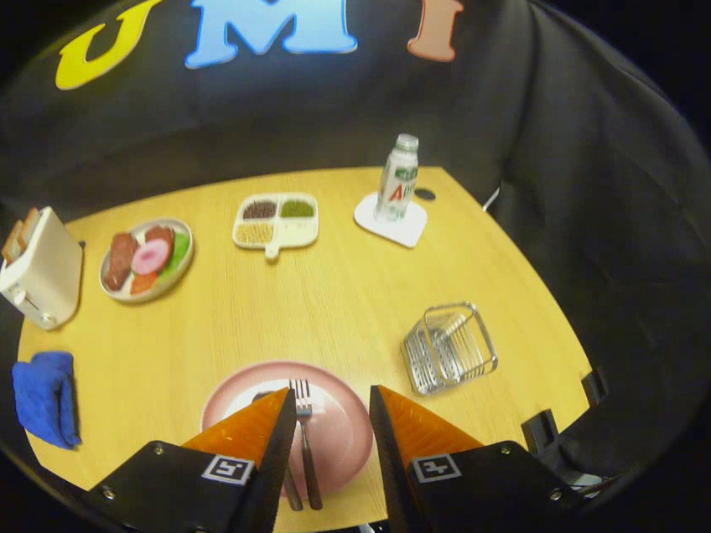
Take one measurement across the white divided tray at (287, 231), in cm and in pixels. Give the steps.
Real span ≈ 16.5 cm
Edge pixels: (233, 226), (318, 226)
Apparent span = 318 − 233 = 85 px
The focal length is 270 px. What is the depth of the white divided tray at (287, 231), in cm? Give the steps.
Distance = focal length × real span / apparent span = 270 × 16.5 / 85 = 52.4 cm
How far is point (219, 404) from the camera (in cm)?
26.6
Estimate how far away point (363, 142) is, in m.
0.601
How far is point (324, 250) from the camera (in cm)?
48.3
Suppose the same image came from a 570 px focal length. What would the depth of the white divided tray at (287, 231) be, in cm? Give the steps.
Distance = focal length × real span / apparent span = 570 × 16.5 / 85 = 110.6 cm
